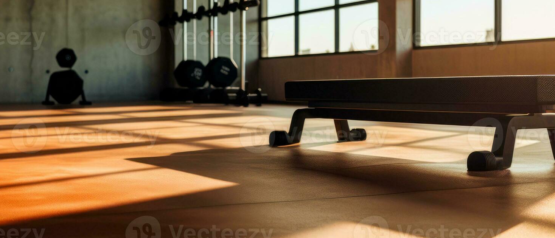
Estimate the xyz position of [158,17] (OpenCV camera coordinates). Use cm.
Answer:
(-227, -194, 1229)

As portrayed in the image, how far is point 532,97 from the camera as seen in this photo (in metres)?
2.37

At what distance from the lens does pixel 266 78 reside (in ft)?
36.1

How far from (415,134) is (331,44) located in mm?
5455

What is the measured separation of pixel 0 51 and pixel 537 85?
1016 centimetres

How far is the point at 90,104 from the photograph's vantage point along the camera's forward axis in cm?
961

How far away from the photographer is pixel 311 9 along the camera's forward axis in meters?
9.86

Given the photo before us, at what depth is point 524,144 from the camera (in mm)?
3498

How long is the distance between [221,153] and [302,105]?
239 inches

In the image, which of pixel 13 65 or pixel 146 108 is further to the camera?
pixel 13 65

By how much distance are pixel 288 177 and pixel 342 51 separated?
7255 millimetres

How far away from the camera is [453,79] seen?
8.64ft

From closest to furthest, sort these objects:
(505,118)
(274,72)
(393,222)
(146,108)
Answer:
1. (393,222)
2. (505,118)
3. (146,108)
4. (274,72)

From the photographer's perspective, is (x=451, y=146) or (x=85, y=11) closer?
(x=451, y=146)

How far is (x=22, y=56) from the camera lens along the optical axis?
10978 millimetres

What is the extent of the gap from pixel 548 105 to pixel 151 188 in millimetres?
1544

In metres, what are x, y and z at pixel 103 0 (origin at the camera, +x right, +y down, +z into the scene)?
(-3.15, -2.16, 11.74)

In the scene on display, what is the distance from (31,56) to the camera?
11.0 m

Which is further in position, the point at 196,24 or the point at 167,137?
the point at 196,24

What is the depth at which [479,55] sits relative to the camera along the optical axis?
23.3ft

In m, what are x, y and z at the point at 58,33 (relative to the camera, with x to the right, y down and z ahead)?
(-3.82, -1.49, 11.30)

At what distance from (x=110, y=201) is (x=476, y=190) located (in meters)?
1.10

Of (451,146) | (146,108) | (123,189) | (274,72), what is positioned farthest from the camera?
(274,72)
